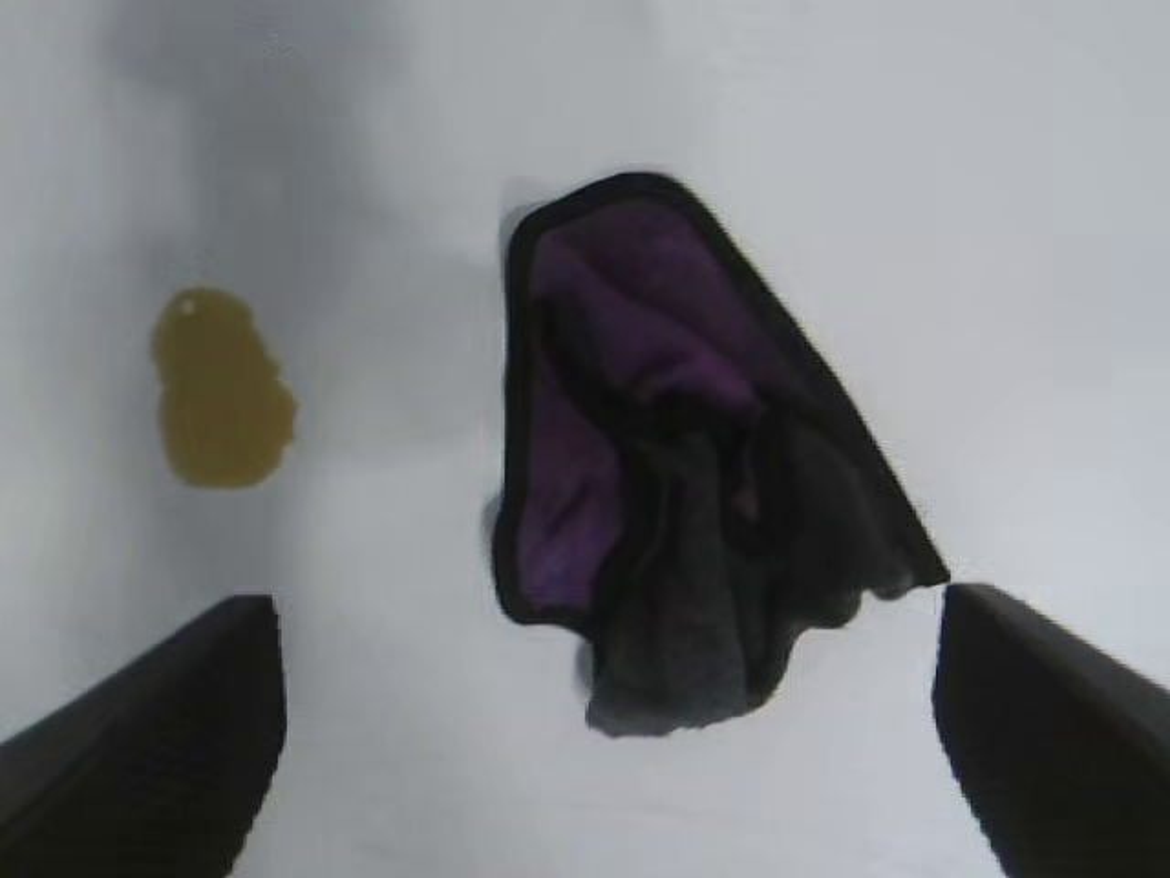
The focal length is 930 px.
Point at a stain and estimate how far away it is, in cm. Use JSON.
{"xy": [225, 410], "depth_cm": 28.4}
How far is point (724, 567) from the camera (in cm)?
27.3
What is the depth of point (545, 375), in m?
0.28
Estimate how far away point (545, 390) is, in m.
0.28
